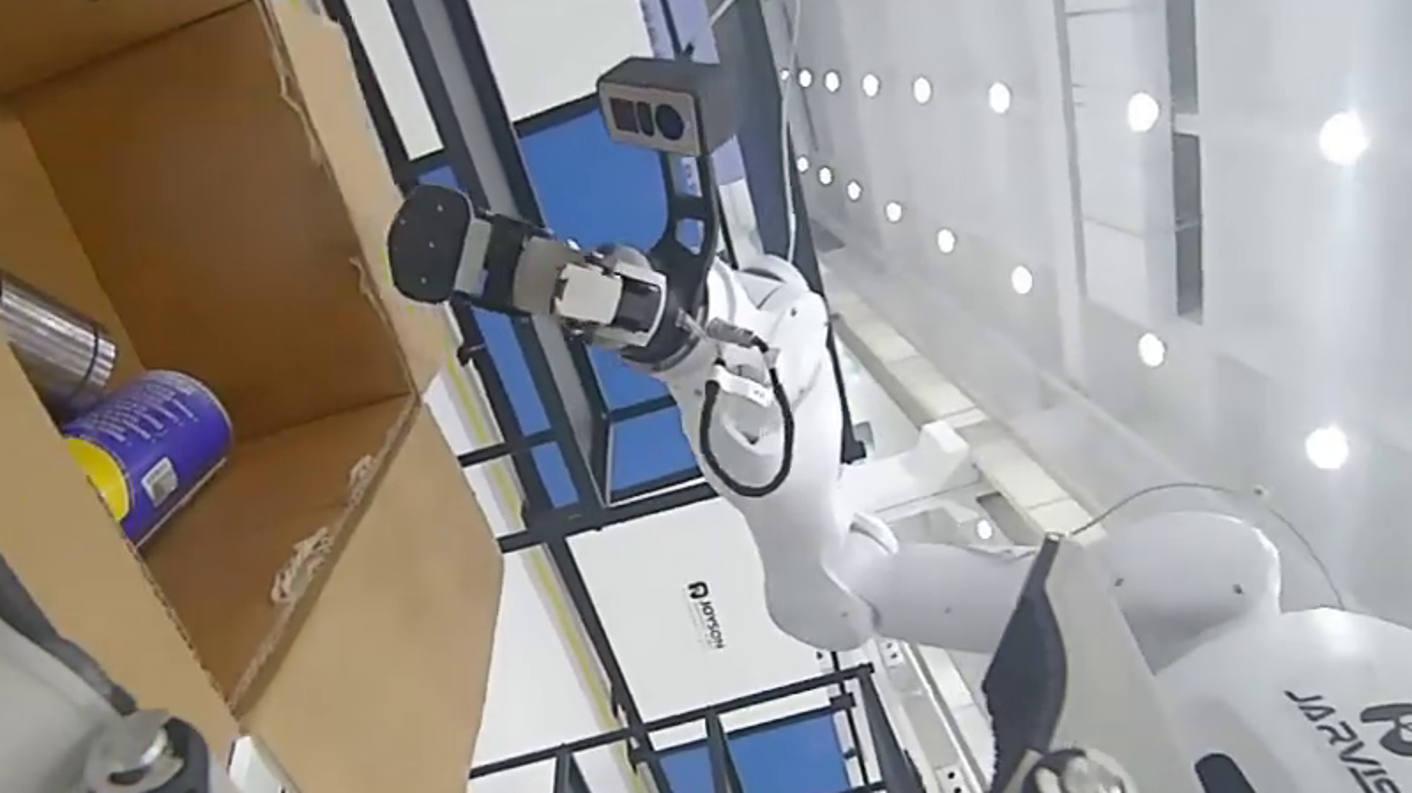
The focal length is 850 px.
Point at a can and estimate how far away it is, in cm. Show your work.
Location: (154, 440)
Opposite edges: (119, 388), (192, 497)
Size in pixels = sqrt((192 - 119)**2 + (497 - 388)**2) = 131 px
Physical size ~ 6.3 cm
Depth = focal length * physical size / size in pixels = 850 * 6.3 / 131 = 40.9 cm
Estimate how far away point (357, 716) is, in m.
0.314
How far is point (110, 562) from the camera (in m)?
0.207
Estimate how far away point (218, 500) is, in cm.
43.4
